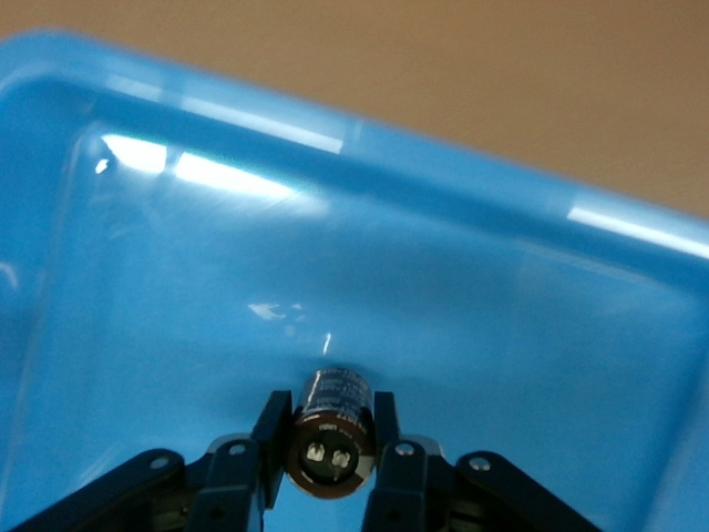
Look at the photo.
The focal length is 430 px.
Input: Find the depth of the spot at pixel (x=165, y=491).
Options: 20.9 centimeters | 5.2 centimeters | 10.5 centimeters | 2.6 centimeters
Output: 10.5 centimeters
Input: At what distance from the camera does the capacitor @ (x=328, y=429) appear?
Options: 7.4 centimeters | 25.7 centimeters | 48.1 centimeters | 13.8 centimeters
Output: 13.8 centimeters
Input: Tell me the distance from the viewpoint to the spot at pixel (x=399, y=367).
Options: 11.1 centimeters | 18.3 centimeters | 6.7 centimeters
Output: 18.3 centimeters
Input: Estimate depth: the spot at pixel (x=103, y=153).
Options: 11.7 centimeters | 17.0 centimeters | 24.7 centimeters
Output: 17.0 centimeters
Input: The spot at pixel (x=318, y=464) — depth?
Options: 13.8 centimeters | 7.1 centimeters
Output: 13.8 centimeters
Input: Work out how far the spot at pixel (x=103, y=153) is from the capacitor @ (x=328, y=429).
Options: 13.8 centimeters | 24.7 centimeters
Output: 13.8 centimeters
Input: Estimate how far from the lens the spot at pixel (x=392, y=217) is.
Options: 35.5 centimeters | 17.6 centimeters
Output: 17.6 centimeters
